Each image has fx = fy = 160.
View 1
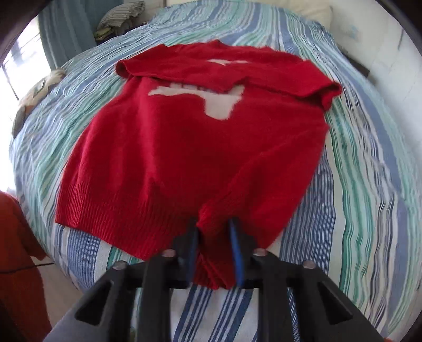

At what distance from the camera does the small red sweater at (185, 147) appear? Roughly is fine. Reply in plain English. 120 millimeters from the camera.
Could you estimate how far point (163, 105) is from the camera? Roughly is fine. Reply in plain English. 141 millimeters, roughly.
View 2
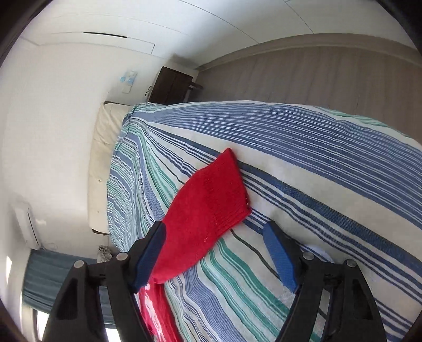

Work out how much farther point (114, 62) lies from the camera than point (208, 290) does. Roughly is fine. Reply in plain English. It's 991 millimeters deeper.
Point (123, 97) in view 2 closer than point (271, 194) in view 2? no
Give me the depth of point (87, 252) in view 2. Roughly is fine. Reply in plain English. It's 1903 millimeters away.
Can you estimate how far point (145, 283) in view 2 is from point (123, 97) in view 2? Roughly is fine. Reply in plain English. I'd say 1909 millimeters.
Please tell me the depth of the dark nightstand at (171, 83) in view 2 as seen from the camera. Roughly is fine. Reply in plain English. Roughly 1272 millimeters.
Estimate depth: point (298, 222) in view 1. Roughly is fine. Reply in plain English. Somewhere near 112 millimeters.
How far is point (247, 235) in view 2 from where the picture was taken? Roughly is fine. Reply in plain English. 129 millimeters from the camera.
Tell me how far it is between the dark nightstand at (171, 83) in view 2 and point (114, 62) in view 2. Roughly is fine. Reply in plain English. Just about 799 millimeters.
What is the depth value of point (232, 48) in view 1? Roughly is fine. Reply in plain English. Around 260 millimeters.
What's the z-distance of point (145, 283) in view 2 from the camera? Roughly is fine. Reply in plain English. Depth: 67 millimeters.
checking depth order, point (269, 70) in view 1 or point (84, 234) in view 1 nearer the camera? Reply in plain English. Point (84, 234) in view 1, by the look of it.
